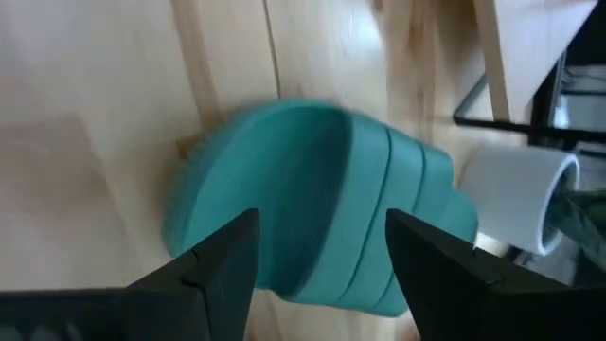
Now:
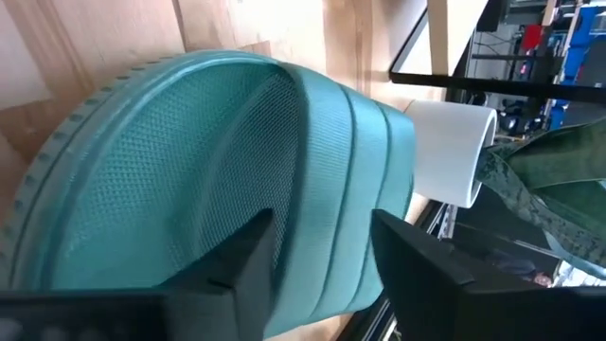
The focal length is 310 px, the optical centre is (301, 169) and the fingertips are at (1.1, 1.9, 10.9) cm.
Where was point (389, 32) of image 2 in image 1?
[454, 81]
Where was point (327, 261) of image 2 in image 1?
[357, 258]
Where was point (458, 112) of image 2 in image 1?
[529, 156]
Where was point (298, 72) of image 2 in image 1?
[350, 114]
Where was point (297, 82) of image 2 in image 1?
[348, 122]
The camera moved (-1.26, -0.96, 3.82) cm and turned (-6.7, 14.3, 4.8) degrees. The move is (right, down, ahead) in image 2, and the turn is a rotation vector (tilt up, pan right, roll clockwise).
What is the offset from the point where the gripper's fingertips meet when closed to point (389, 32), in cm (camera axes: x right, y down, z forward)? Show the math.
Match in image 1: (454, 81)
Lens distortion: small
With the camera's turn undone = (454, 81) rotated by (6.7, -14.3, -4.8) degrees = (362, 40)
Disparity in x = 362 - 389 = -27 px
Pixels from centre = 362 - 301 = 61 px
Depth = (focal length * move right - pixels from centre * move ahead) / disparity = (310 * (-1.26) - 61 * 3.82) / (-27) = (-390.6 - 233.02) / (-27) = -623.62 / (-27) = 23.1 cm
Right of the camera ~ 6.7 cm
Down from the camera ~ -10.3 cm
From the fingertips = (right, down, depth) - fingertips = (6.7, -10.3, 23.1) - (1.1, 1.9, 10.9) = (5.6, -12.2, 12.2) cm
Between the fingers? no
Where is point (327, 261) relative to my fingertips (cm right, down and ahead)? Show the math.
Match in image 1: (357, 258)
Lens distortion: small
With the camera's turn undone = (357, 258) rotated by (6.7, -14.3, -4.8) degrees = (284, 217)
Disparity in y = 217 - 261 = -44 px
Pixels from centre = 217 - 169 = 48 px
Depth = (focal length * move down - pixels from centre * move ahead) / disparity = (310 * (-0.96) - 48 * 3.82) / (-44) = (-297.6 - 183.36) / (-44) = -480.96 / (-44) = 10.9 cm
Right of the camera = (x - centre x) * depth / focal length = (327 - 301) * 10.9 / 310 = 0.9 cm
Down from the camera = (y - centre y) * depth / focal length = (261 - 169) * 10.9 / 310 = 3.2 cm
From the fingertips = (right, down, depth) - fingertips = (0.9, 3.2, 10.9) - (1.1, 1.9, 10.9) = (-0.2, 1.3, 0.0) cm
Between the fingers? maybe
